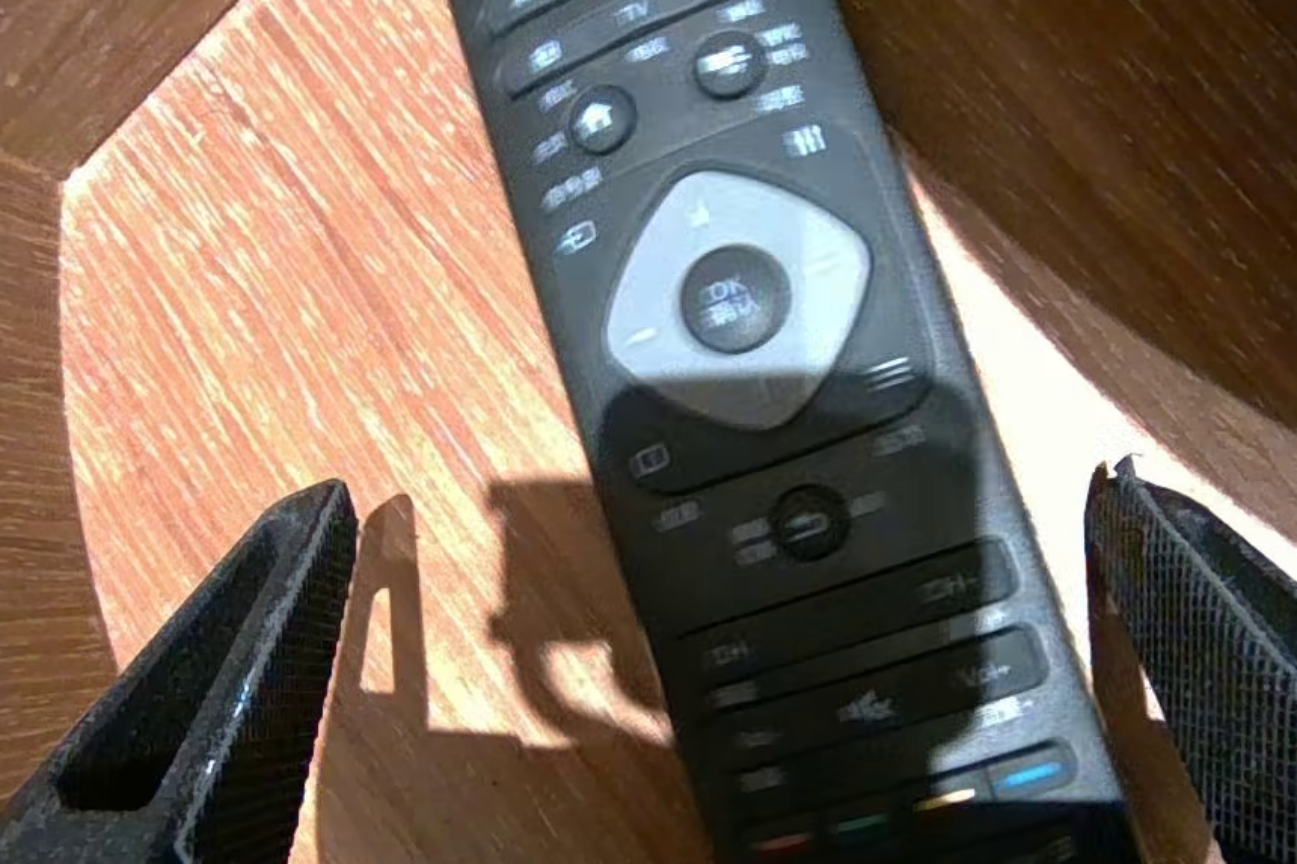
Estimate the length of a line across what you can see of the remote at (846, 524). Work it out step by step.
Real size ≈ 4.5 cm
Endpoints: (632, 595), (1008, 471)
Size in the image = √((1008 − 632)² + (595 − 471)²) = 396 px
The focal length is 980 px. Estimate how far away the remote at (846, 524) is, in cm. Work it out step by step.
Distance from the camera = focal length × real size ÷ size in the image = 980 × 4.5 ÷ 396 = 11.1 cm
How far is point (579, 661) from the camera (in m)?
0.15
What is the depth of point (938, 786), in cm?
10.9
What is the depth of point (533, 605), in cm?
14.7
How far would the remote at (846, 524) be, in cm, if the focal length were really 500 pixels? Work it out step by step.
Distance from the camera = focal length × real size ÷ size in the image = 500 × 4.5 ÷ 396 = 5.7 cm
